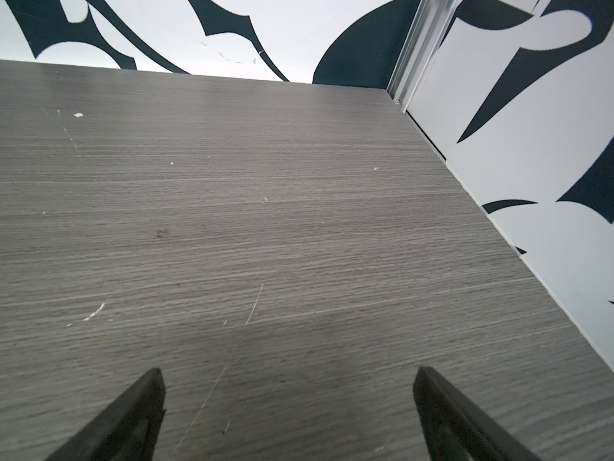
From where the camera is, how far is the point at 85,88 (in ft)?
0.926

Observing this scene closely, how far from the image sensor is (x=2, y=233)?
0.164 m

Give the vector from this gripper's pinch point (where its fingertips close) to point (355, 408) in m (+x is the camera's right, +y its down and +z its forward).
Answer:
(0.033, 0.042, 0.051)

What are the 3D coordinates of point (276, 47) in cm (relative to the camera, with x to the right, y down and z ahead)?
(-4.8, -25.8, 39.0)

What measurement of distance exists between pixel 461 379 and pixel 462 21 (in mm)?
428

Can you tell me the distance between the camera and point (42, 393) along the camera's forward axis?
0.119 metres

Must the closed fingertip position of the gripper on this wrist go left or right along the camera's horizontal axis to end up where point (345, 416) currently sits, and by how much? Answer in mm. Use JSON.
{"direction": "right", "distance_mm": 27}

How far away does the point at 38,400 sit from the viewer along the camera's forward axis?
0.386ft

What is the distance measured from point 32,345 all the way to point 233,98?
0.981 ft

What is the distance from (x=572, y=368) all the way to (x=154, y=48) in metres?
0.542

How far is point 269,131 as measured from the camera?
0.301 metres

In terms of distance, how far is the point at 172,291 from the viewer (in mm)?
163

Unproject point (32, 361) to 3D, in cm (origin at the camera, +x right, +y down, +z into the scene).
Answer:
(-14.4, 6.4, 12.6)

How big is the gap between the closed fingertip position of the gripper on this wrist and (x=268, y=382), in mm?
60

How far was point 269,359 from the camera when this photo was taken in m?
0.151

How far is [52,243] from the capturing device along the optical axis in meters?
0.166

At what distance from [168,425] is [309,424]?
3.30 inches

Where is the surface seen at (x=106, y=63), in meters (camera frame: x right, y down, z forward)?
(-0.282, -0.218, 0.348)

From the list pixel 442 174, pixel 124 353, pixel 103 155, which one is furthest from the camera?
pixel 442 174

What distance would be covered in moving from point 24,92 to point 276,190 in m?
0.291

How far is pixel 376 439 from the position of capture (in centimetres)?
13.8

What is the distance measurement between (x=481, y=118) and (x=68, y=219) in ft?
1.495

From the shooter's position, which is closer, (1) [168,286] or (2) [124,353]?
(2) [124,353]

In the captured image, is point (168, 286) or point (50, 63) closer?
point (168, 286)

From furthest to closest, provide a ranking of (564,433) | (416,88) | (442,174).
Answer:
(416,88), (442,174), (564,433)

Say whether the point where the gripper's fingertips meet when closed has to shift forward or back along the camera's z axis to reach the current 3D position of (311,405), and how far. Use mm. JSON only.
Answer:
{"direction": "forward", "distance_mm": 48}

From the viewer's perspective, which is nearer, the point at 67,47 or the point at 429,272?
the point at 429,272
